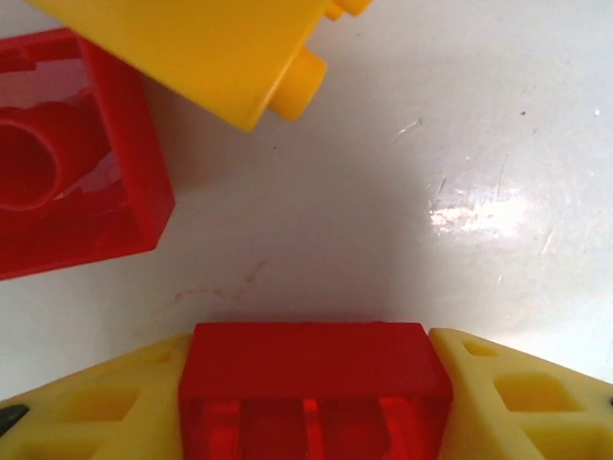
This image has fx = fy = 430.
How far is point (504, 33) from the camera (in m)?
0.083
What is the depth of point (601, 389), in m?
0.065
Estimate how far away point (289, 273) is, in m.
0.095
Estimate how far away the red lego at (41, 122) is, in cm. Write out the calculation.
Physical size ≈ 3.4 cm
Endpoints: (25, 35), (69, 265)
Size in the image = sqrt((69 - 25)^2 + (265 - 35)^2) = 234 px
Depth = focal length * physical size / size in the image = 430 * 3.4 / 234 = 6.2 cm
